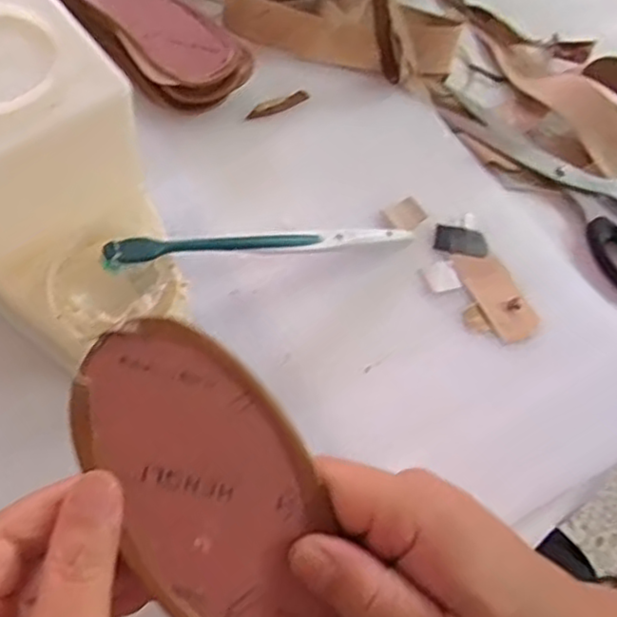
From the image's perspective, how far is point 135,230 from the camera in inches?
14.04

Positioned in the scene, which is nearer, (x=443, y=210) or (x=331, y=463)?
(x=331, y=463)

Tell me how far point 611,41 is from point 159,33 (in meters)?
0.36

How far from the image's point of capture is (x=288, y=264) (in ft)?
1.37

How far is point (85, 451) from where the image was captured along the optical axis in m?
0.23

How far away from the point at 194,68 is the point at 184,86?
13mm

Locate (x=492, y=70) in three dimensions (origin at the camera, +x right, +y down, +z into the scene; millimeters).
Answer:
(125, -169, 528)

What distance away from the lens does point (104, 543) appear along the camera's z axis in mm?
219

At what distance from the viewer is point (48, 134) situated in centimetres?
30.4

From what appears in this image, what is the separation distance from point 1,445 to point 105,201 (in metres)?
0.14

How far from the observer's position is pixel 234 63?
438 millimetres

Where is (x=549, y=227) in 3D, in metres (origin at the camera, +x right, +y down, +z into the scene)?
(0.144, -0.050, 0.468)

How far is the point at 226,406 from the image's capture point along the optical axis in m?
0.25

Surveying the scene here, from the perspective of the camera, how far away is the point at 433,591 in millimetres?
249

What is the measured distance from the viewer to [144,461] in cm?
23.8

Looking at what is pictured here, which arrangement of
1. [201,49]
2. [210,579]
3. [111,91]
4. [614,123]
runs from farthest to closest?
[614,123] > [201,49] > [111,91] > [210,579]

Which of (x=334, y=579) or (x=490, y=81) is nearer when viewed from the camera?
(x=334, y=579)

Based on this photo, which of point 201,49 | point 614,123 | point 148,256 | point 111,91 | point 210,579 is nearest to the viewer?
point 210,579

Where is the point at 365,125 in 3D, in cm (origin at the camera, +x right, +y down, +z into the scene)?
(3.4, -12.1, 47.6)

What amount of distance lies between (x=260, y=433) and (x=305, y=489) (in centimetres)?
2.6

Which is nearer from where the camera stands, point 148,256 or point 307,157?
point 148,256

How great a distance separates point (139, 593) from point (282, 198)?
0.27m

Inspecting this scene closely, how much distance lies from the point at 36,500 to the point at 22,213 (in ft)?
0.48
